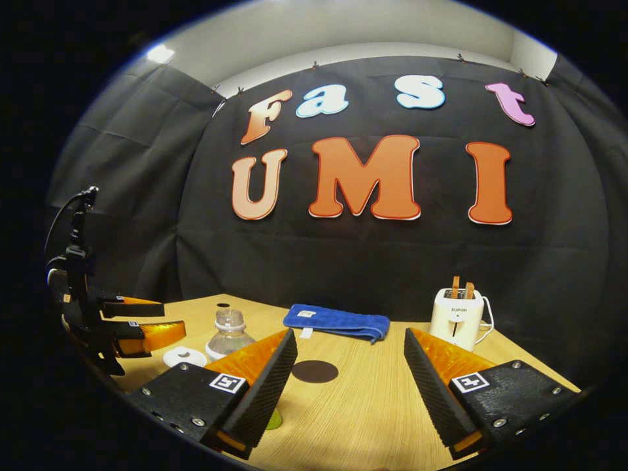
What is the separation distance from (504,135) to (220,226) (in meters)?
1.18

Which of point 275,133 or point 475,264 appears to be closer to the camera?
point 475,264

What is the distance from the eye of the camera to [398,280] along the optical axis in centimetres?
56.8

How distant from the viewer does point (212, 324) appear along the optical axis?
0.51 m

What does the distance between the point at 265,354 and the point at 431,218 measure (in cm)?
57.0

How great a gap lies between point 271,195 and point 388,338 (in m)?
0.66

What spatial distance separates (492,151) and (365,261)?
587 millimetres

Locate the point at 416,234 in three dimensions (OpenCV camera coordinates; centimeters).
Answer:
(28.8, -0.4, 54.4)

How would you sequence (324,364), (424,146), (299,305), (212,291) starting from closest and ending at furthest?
1. (324,364)
2. (424,146)
3. (299,305)
4. (212,291)

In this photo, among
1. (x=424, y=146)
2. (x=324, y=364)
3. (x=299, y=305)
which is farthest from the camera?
(x=299, y=305)

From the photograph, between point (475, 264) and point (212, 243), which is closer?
point (475, 264)

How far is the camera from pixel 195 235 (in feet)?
3.10

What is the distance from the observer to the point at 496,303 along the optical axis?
427 mm

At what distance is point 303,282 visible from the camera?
69.7 centimetres

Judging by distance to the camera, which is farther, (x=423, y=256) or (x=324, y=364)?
(x=423, y=256)

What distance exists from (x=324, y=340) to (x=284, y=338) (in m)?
0.45

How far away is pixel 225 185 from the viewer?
87.0 centimetres

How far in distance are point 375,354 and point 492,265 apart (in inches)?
17.34

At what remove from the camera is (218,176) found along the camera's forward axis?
90.1cm

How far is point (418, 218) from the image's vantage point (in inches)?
21.24

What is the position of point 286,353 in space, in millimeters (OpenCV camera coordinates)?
(-21, 83, 112)

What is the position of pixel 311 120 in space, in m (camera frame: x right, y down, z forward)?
(-0.031, -0.505, 0.706)

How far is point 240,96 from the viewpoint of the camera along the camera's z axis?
0.96 m
